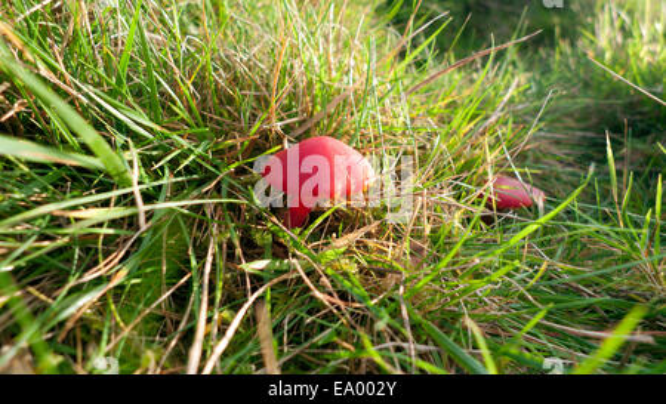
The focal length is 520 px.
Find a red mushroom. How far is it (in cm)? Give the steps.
Position in the image: (317, 175)
Edges: (270, 184), (369, 163)
Span in pixels = sqrt((369 - 270)^2 + (184 - 163)^2) = 101 px
Actual span ≈ 4.3 cm
Depth = focal length * actual span / span in pixels = 520 * 4.3 / 101 = 22.1 cm
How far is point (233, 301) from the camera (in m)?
0.227
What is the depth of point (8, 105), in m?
0.231
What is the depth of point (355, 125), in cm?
29.0
